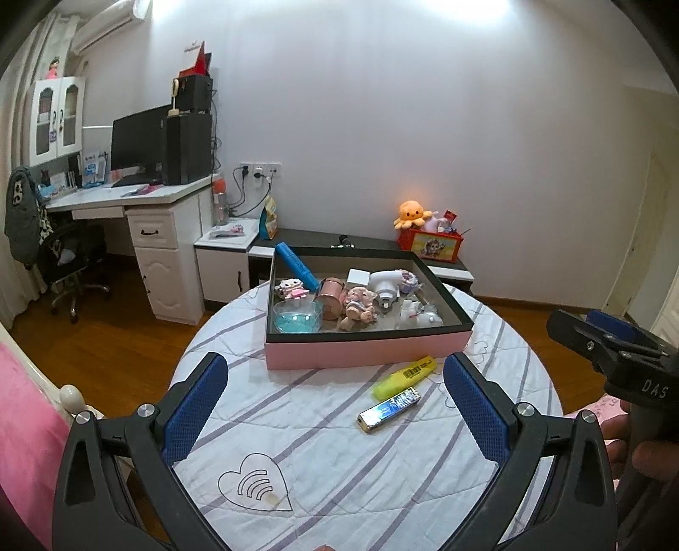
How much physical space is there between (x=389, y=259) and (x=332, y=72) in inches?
48.07

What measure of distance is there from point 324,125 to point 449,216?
89.6 cm

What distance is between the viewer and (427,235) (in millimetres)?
1317

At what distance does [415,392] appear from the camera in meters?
0.281

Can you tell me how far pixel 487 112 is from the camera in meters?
1.127

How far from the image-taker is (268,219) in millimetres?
1347

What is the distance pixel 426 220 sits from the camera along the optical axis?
132.5 cm

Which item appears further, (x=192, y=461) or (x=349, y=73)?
(x=349, y=73)

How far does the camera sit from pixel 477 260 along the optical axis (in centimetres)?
161.5

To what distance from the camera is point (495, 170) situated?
1.305 m

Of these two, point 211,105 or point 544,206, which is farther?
point 544,206

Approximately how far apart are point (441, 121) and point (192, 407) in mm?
1605

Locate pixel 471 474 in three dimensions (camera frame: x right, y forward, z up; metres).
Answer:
(0.147, 0.189, -0.207)

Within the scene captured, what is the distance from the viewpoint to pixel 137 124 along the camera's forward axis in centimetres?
103.9

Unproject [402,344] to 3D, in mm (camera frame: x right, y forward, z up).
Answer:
(88, 317, -83)

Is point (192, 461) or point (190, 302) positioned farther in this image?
point (190, 302)

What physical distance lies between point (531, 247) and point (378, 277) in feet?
5.913

